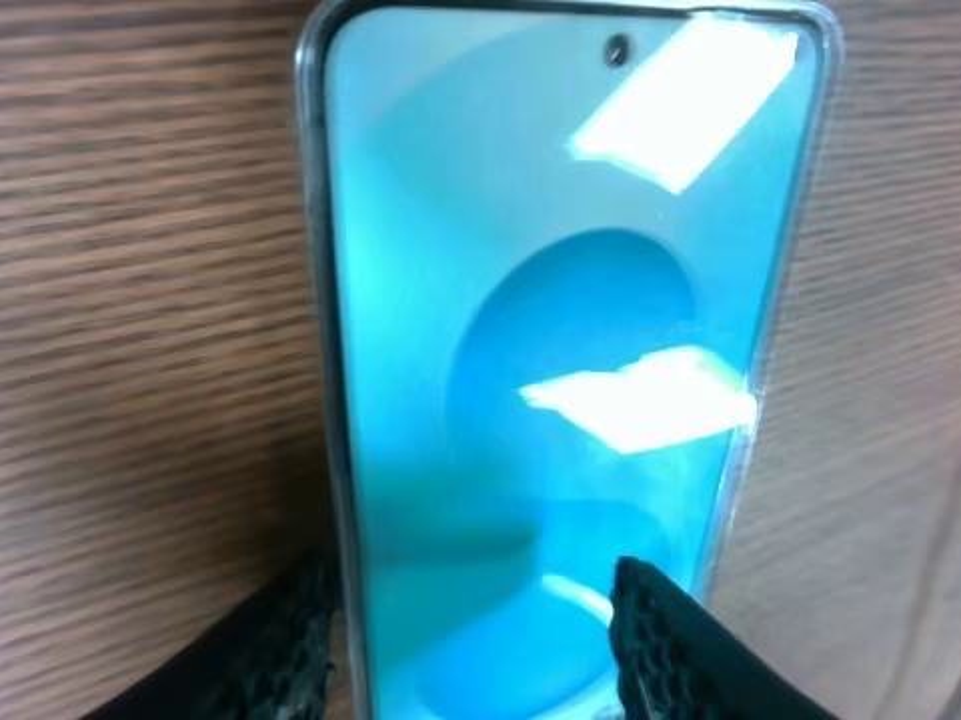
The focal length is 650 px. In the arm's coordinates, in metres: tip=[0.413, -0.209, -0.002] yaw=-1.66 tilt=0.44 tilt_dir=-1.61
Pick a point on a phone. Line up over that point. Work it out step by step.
Phone: at (561, 143)
Spot straight below the gripper: (463, 575)
Offset right in the image ≈ 0.011 m
Offset up in the image ≈ 0.062 m
Image right, in the arm's axes = (cos(yaw), sin(yaw)) = (cos(-1.66), sin(-1.66)) = (-0.089, -0.996)
Image up, in the arm's axes = (-sin(yaw), cos(yaw)) = (0.996, -0.089)
Move = offset right · image right + offset up · image up = 0.011 · (-0.089, -0.996) + 0.062 · (0.996, -0.089) = (0.061, -0.016) m
New position = tip + move = (0.413, -0.209) + (0.061, -0.016) = (0.474, -0.225) m
Length of the move = √(0.061² + (-0.016)²) = 0.063 m
Lined up before moving (within 0.02 m)? 0.063 ≥ 0.02, so no
